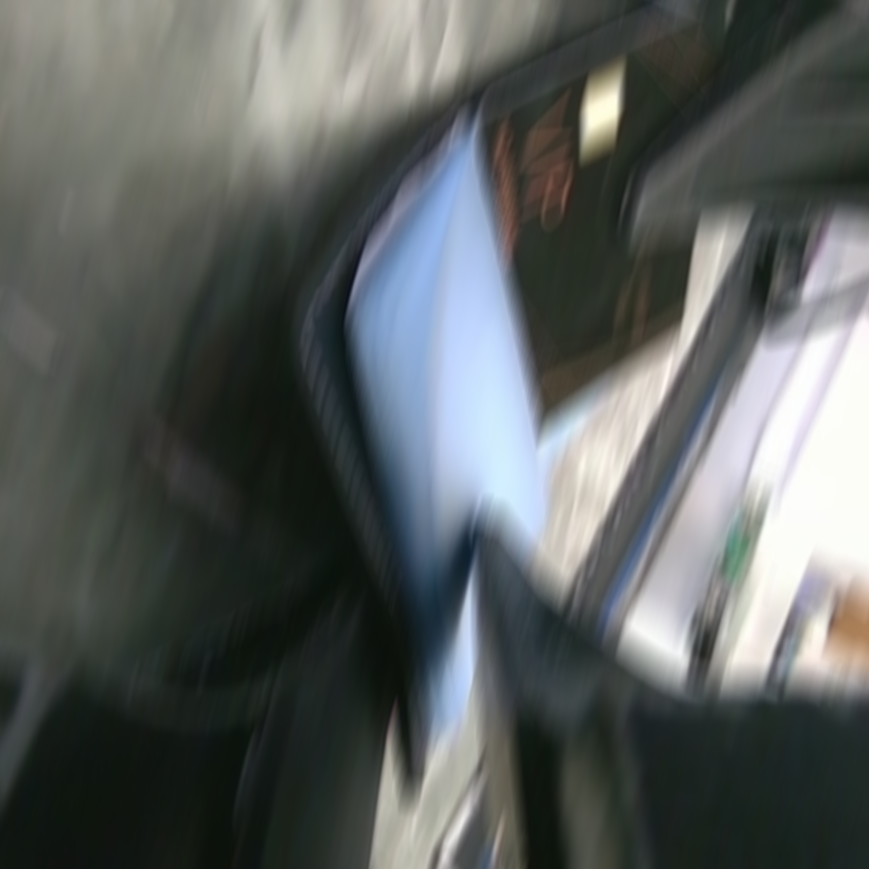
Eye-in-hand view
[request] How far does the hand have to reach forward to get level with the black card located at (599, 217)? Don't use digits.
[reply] fifty millimetres
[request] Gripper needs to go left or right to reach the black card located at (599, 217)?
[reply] right
